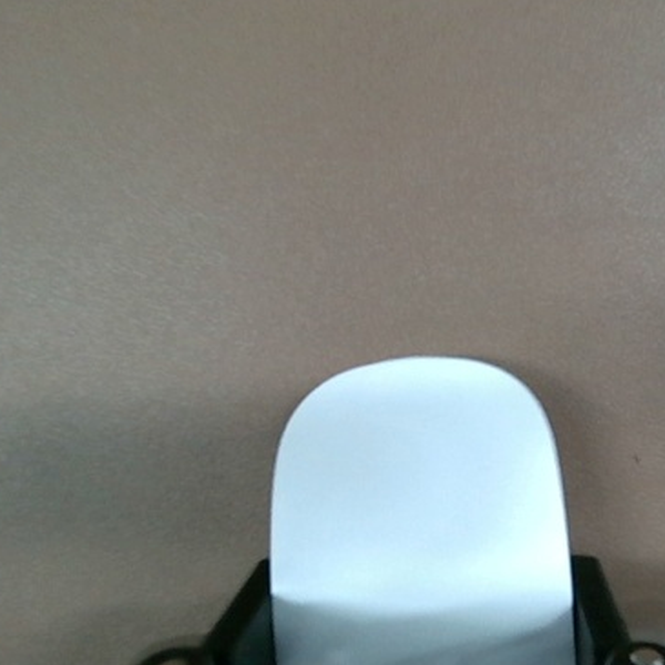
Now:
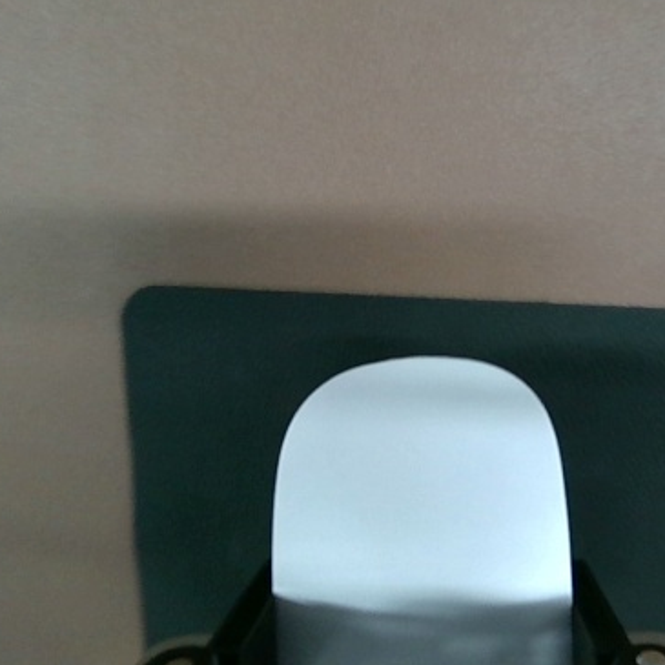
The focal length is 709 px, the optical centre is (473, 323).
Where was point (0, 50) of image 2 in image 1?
out of view
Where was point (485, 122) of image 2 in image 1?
out of view
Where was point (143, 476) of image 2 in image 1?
out of view
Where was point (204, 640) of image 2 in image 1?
on the gripper
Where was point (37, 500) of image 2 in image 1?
out of view
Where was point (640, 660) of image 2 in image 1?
on the gripper
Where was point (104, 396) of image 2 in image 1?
out of view
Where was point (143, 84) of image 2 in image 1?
out of view
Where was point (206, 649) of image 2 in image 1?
on the gripper
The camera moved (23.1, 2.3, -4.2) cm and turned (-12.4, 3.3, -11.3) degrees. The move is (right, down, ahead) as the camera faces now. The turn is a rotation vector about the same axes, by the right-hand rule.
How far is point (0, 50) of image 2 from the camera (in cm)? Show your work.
In image 1: out of view, so can't triangulate
Depth ≈ 18.0 cm
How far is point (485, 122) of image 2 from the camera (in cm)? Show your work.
In image 1: out of view, so can't triangulate
Depth ≈ 18.2 cm
